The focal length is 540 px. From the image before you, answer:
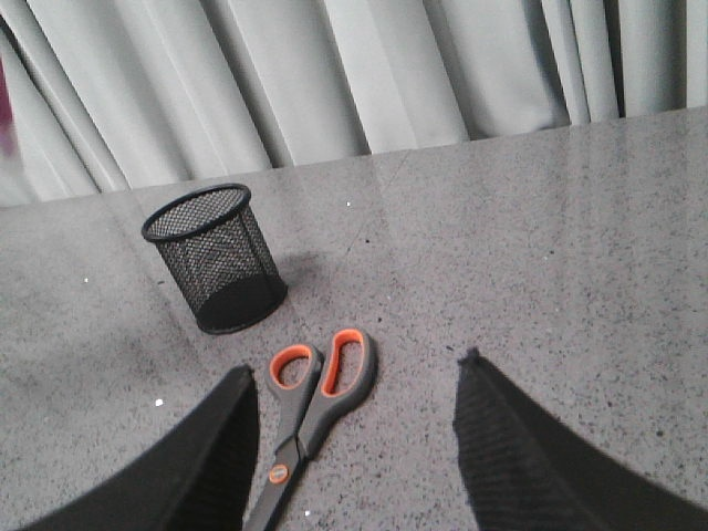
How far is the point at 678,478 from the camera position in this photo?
245mm

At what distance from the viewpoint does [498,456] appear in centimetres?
8.8

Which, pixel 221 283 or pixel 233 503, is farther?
pixel 221 283

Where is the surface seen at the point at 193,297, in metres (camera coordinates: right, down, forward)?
(-0.136, 0.035, 0.448)

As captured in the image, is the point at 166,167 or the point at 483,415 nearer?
the point at 483,415

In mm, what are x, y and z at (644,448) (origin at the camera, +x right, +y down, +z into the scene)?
(137, 93, 262)

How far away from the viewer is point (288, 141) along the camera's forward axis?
74.1 cm

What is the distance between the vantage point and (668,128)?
539mm

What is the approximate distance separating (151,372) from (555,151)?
44.4 cm

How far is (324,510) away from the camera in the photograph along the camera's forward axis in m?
0.28

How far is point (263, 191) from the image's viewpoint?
712mm

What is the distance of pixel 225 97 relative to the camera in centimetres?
73.4

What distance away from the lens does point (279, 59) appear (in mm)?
665

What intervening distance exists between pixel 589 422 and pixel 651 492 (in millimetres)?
240

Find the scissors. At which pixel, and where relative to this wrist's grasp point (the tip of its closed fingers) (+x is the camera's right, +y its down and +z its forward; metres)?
(309, 412), offset (-0.031, 0.065, 0.214)

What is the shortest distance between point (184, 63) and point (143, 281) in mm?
305

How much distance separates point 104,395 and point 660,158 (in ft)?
1.69

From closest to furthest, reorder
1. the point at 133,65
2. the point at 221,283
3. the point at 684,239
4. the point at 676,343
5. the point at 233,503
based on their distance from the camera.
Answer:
1. the point at 233,503
2. the point at 676,343
3. the point at 684,239
4. the point at 221,283
5. the point at 133,65
